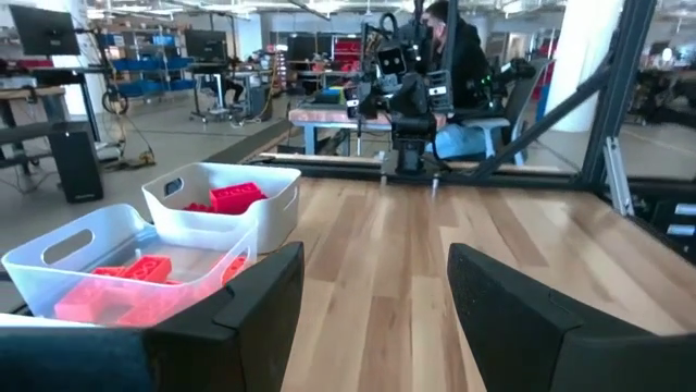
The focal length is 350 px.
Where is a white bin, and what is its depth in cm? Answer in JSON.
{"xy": [182, 186], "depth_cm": 55.1}
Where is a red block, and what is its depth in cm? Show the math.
Pixel: (233, 197)
Edges: (212, 204), (263, 194)
Apparent size = √((263 - 212)² + (204 - 194)²) = 52 px
Actual size ≈ 7.1 cm
Distance = focal length × actual size / apparent size = 350 × 7.1 / 52 = 47.8 cm
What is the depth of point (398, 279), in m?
0.421
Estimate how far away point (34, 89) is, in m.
2.939
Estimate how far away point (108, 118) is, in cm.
448.2
